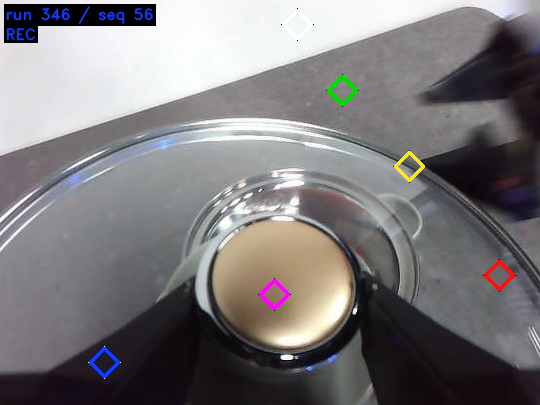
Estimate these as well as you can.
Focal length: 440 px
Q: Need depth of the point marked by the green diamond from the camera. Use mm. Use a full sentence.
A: The scene depth at the point marked by the green diamond is 888 mm.
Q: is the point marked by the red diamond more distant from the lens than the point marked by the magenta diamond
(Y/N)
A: Y.
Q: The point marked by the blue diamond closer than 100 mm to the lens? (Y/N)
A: Y.
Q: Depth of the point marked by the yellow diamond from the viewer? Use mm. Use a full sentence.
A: Along the camera's viewing axis, the point marked by the yellow diamond is 199 mm out.
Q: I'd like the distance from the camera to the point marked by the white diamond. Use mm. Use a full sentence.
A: The point marked by the white diamond has a depth from the camera of 887 mm.
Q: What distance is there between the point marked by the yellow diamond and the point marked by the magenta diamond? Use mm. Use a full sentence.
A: A straight line from the point marked by the yellow diamond to the point marked by the magenta diamond would be 118 mm long.
